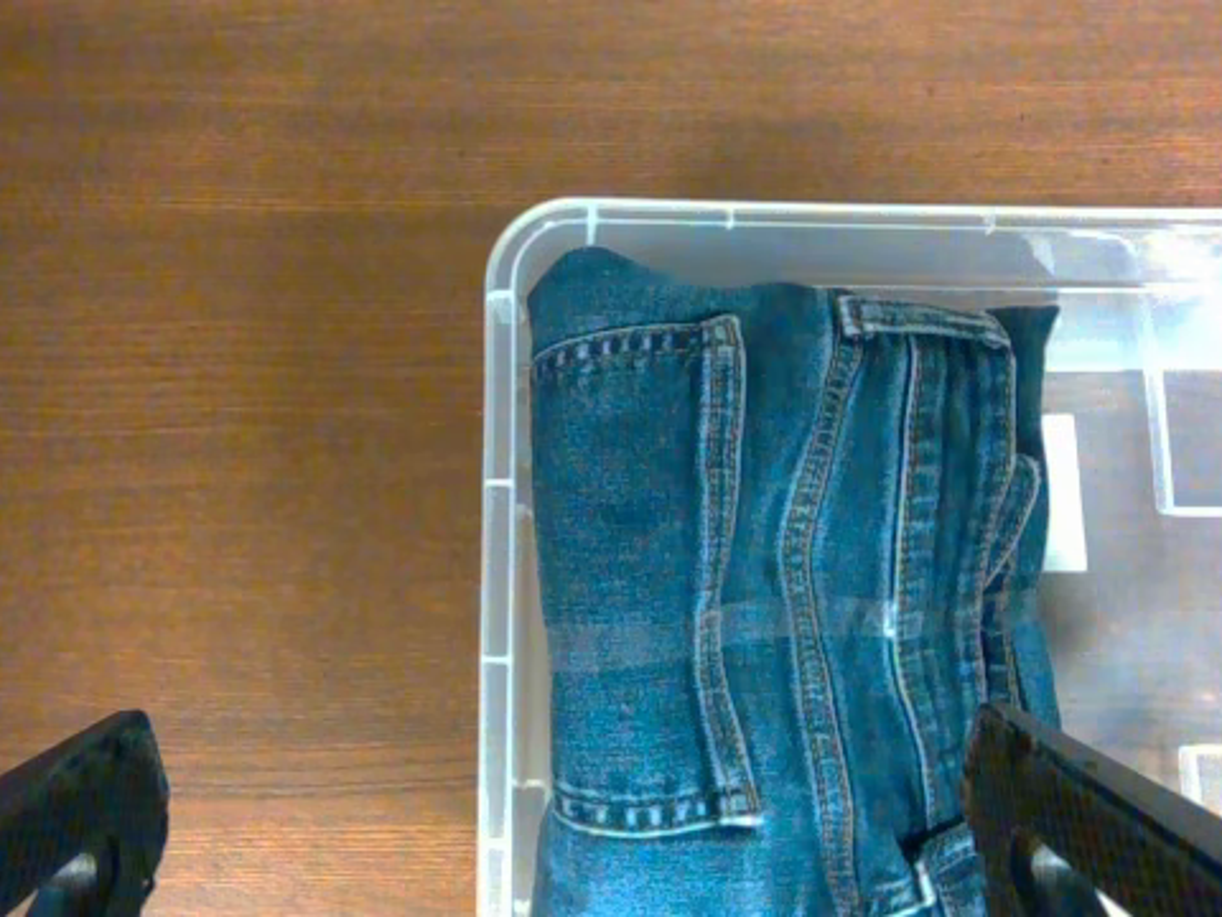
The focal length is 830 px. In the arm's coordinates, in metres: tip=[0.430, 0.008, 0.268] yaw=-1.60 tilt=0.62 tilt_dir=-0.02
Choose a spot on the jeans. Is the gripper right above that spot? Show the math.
Jeans: pixel (775, 587)
Where the gripper would land: (570, 662)
Offset right in the image ~ 0.065 m
Offset up in the image ~ 0.022 m
Image right, in the arm's axes = (cos(yaw), sin(yaw)) = (cos(-1.60), sin(-1.60)) = (-0.029, -1.000)
Image up, in the arm's axes = (-sin(yaw), cos(yaw)) = (1.000, -0.029)
Move = offset right * image right + offset up * image up = 0.065 * (-0.029, -1.000) + 0.022 * (1.000, -0.029) = (0.020, -0.066) m
Goal = tip + move = (0.430, 0.008) + (0.020, -0.066) = (0.450, -0.058) m
Length of the move = sqrt(0.020**2 + (-0.066)**2) = 0.069 m
Lined up (within 0.02 m)? 0.069 >= 0.02, so no
